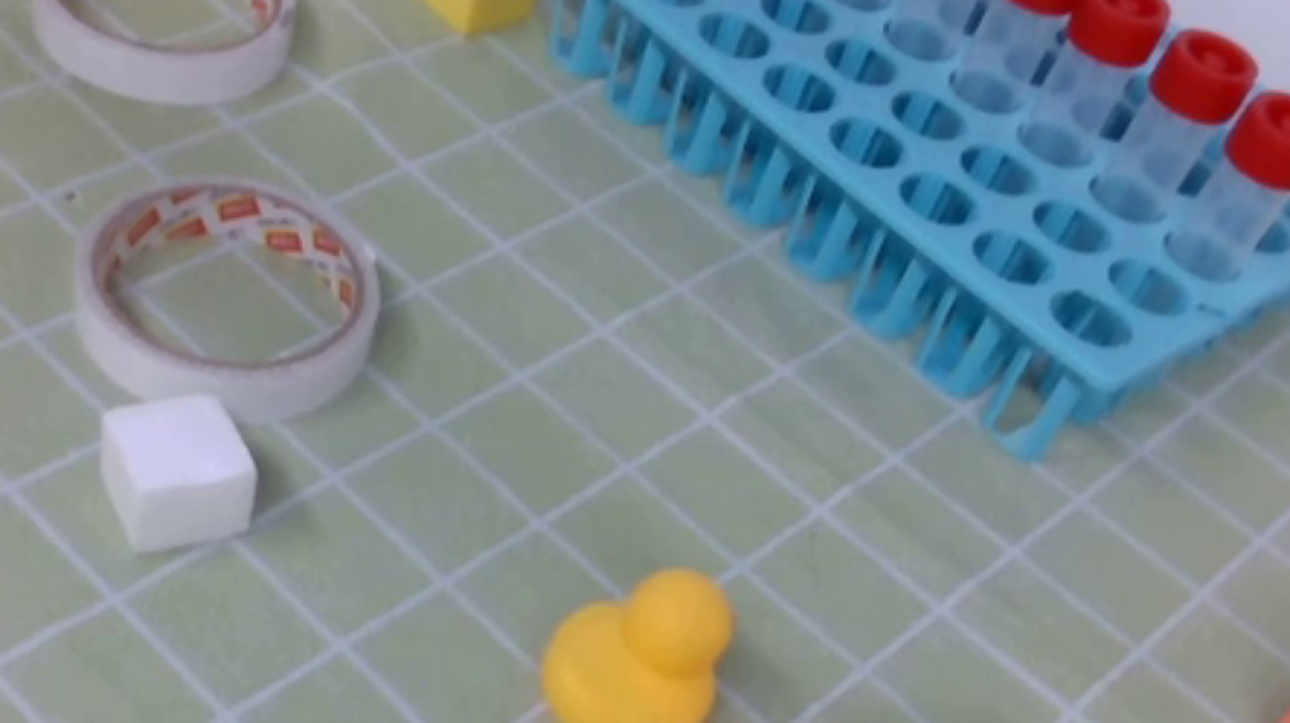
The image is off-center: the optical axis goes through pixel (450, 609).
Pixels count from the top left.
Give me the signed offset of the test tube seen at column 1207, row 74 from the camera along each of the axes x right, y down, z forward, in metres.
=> (0.245, -0.174, 0.573)
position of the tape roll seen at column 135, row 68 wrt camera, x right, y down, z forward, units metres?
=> (-0.108, -0.185, 0.601)
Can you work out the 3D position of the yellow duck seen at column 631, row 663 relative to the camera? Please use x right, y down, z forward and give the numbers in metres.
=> (0.048, 0.014, 0.463)
